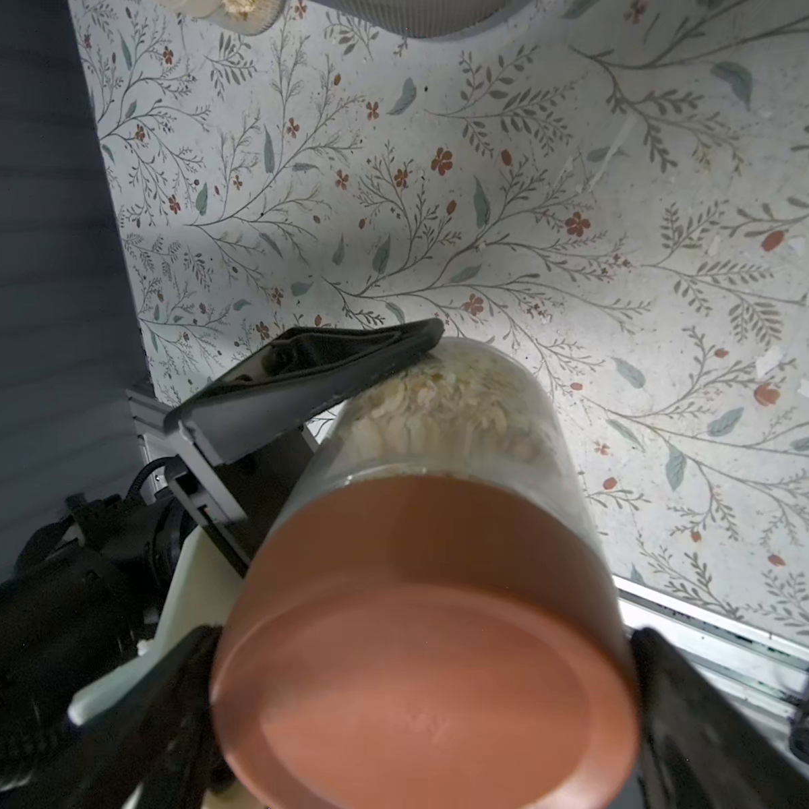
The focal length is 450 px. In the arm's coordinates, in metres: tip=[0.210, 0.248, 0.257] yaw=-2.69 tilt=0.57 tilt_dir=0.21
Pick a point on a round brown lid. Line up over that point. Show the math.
Round brown lid: pixel (406, 689)
Spot straight below the gripper: (432, 656)
Error right in the picture ≈ 0.004 m
Error up in the picture ≈ 0.009 m (as if seen from straight overhead; perspective puts the point's pixel below the landing spot)
Picture right, in the arm's axes = (cos(yaw), sin(yaw)) = (cos(-2.69), sin(-2.69)) = (-0.900, -0.436)
Picture up, in the arm's axes = (-sin(yaw), cos(yaw)) = (0.436, -0.900)
Move = error right × picture right + error up × picture up = 0.004 × (-0.900, -0.436) + 0.009 × (0.436, -0.900) = (0.000, -0.010) m
Goal = tip + move = (0.210, 0.248) + (0.000, -0.010) = (0.210, 0.238) m
Length of the move = √(0.000² + (-0.010)²) = 0.010 m
Lined up before moving (within 0.02 m)? 0.010 < 0.02, so yes
